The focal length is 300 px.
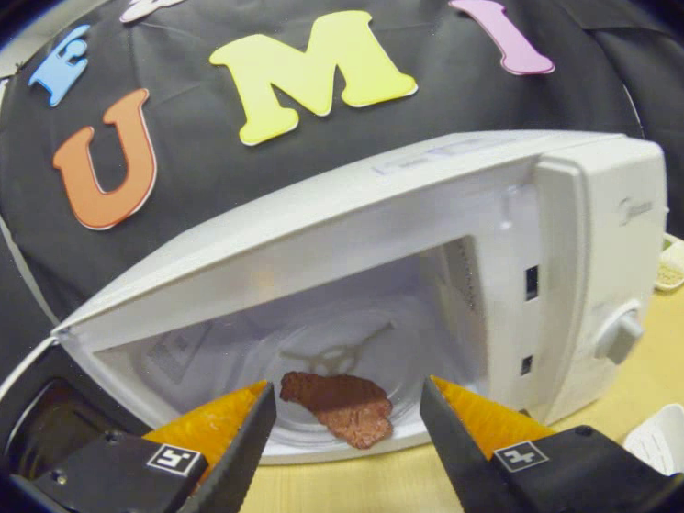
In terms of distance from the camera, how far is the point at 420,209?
10.4 cm

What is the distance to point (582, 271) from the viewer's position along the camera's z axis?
4.09 inches

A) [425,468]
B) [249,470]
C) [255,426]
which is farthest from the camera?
[425,468]

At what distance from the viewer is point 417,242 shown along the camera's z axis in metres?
0.109

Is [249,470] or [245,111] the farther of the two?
[245,111]

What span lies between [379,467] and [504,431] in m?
0.221

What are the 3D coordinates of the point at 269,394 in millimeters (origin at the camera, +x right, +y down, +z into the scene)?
(-38, 81, 134)

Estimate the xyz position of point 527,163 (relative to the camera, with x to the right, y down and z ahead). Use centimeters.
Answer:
(7.9, -4.6, 10.2)

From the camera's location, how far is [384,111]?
50.4 centimetres

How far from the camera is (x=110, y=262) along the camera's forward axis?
51.3 centimetres

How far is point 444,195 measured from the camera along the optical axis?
0.335 ft

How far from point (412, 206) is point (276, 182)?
0.475 metres

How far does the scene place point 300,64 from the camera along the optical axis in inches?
18.60

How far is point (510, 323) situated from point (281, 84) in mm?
589

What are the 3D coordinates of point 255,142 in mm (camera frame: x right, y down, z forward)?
(-164, -250, 510)

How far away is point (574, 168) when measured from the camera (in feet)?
0.291

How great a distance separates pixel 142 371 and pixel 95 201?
1.789ft

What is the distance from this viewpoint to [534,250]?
0.124 metres

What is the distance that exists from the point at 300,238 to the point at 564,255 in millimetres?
123

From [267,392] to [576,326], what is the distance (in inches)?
6.74

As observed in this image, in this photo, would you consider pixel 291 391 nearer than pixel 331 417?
No

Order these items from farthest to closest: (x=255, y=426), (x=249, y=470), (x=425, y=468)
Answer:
(x=425, y=468) > (x=255, y=426) > (x=249, y=470)

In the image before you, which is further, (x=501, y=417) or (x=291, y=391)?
(x=291, y=391)
